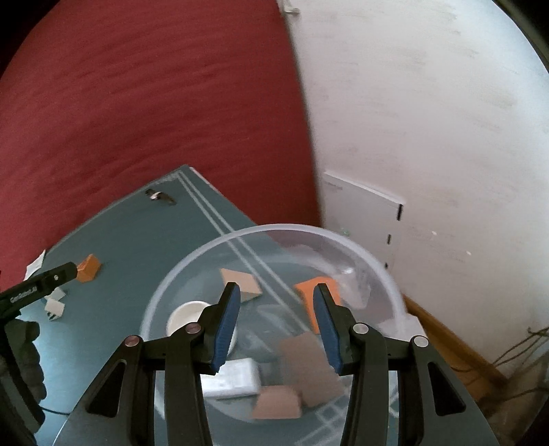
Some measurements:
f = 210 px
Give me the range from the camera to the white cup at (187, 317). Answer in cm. 17.0
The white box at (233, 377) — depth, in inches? 5.0
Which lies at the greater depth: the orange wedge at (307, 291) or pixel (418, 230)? pixel (418, 230)
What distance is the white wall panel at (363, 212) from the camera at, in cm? 79.6
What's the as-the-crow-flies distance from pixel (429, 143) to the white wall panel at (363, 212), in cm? 40.9
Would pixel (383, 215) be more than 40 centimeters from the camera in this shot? Yes
